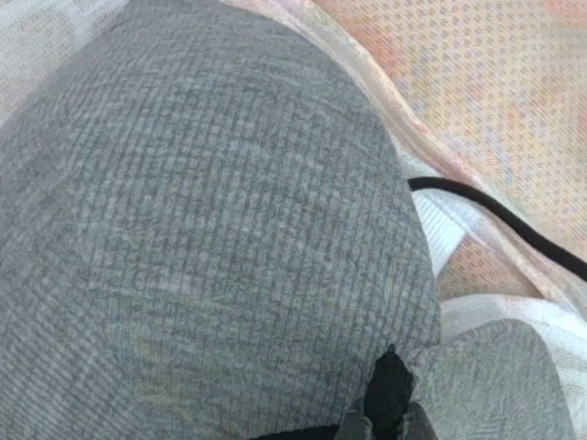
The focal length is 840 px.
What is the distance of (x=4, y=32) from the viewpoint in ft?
0.762

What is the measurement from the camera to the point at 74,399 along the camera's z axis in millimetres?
156

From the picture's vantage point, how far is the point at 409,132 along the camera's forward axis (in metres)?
0.254

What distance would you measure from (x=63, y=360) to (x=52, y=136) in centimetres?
4.4

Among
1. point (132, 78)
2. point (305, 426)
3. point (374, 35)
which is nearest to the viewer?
point (305, 426)

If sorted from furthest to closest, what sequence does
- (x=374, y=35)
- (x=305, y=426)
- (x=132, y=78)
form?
1. (x=374, y=35)
2. (x=132, y=78)
3. (x=305, y=426)

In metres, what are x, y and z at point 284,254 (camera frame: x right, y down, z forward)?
(-0.001, 0.007, 0.155)

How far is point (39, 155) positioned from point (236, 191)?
0.040m

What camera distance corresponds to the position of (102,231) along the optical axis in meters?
0.158

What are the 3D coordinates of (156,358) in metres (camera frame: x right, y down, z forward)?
(-0.024, 0.025, 0.154)

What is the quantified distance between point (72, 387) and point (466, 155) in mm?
150

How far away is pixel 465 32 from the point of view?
0.851 feet

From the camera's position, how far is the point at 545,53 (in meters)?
0.262

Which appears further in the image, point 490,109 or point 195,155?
point 490,109

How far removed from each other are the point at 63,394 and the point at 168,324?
2.3 centimetres

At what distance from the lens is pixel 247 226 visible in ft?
0.513

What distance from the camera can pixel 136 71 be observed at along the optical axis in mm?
174

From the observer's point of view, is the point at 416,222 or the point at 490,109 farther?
the point at 490,109

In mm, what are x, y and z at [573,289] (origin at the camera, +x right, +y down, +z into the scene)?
(89, 22, 257)

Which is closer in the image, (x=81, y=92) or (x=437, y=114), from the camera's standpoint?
(x=81, y=92)

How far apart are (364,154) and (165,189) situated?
0.038m

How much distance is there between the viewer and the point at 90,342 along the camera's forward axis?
15.5 cm

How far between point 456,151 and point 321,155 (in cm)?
10.8
